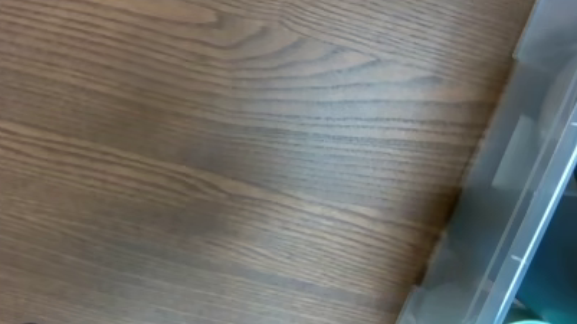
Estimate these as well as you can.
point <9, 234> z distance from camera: 37.1 centimetres
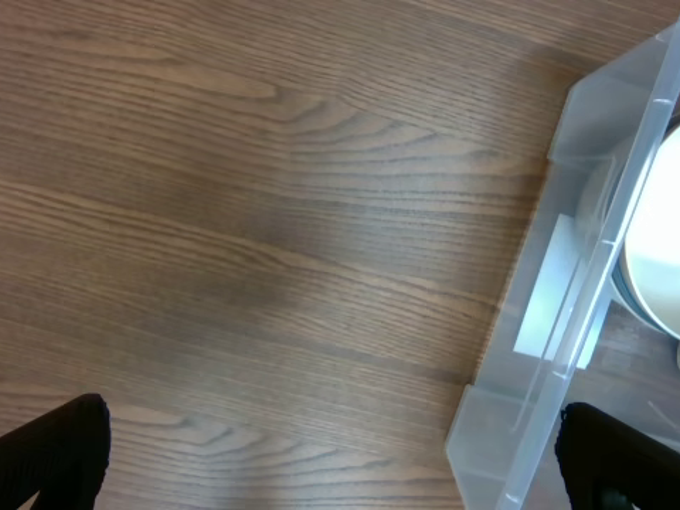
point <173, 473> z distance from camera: 40.2 centimetres
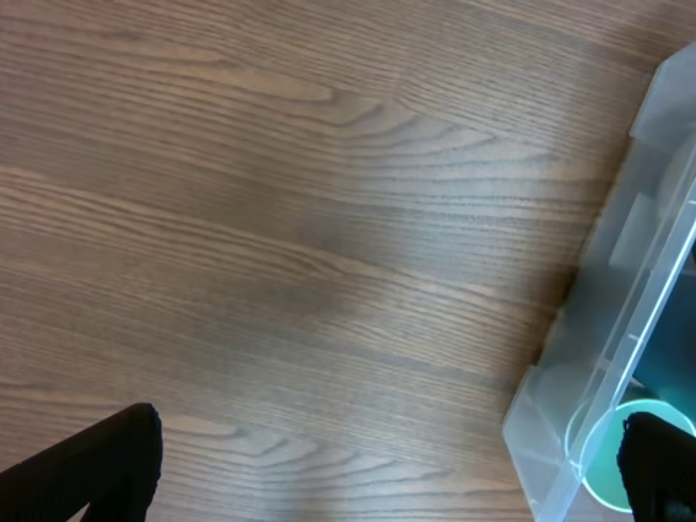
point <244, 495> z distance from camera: 41.7 centimetres
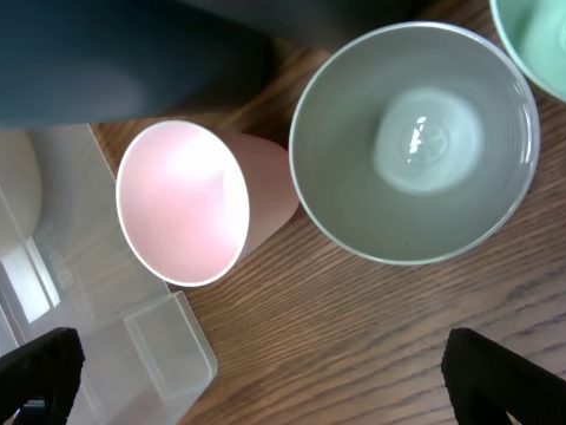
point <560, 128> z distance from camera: 17.5 centimetres
